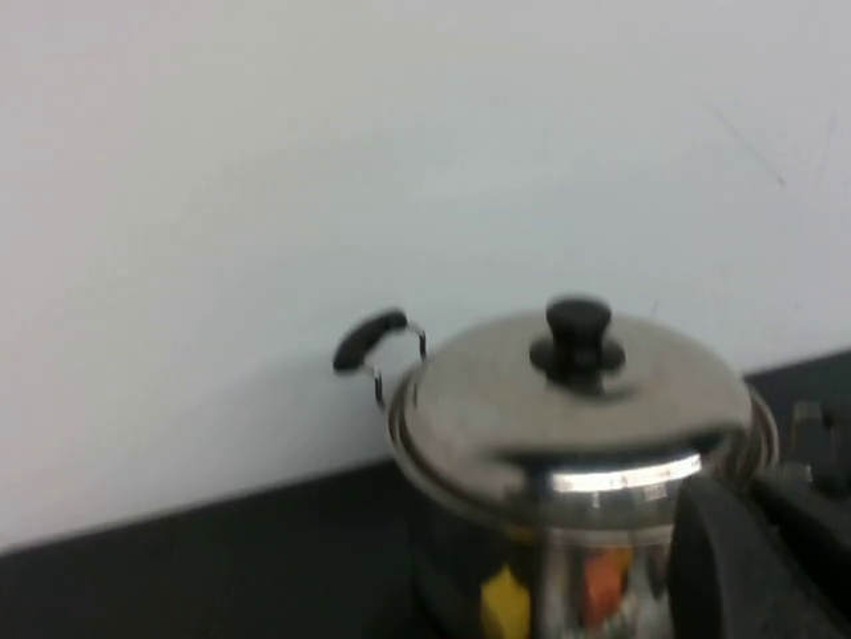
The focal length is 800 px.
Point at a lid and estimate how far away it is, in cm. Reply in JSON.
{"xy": [568, 416], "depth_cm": 46.3}
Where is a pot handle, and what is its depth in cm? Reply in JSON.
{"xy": [367, 333], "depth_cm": 59.2}
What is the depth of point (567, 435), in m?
0.449
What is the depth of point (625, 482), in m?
0.428
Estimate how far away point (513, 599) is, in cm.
46.1
